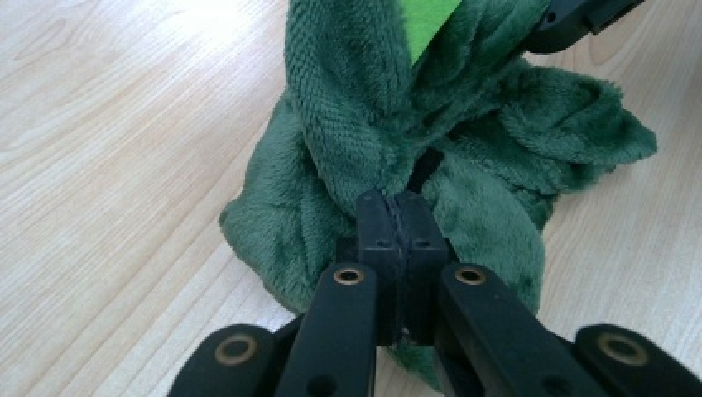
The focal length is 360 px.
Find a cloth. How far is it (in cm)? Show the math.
Pixel: (530, 128)
Opposite edges: (252, 156), (646, 156)
Size in pixels = 646 - 252 = 394 px
Real size: about 15.2 cm
Depth = focal length * real size / size in pixels = 360 * 15.2 / 394 = 13.9 cm
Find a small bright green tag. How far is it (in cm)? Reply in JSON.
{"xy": [423, 28], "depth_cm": 10.6}
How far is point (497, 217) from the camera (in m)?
0.13
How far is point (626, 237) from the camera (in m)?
0.16
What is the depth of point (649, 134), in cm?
14.1
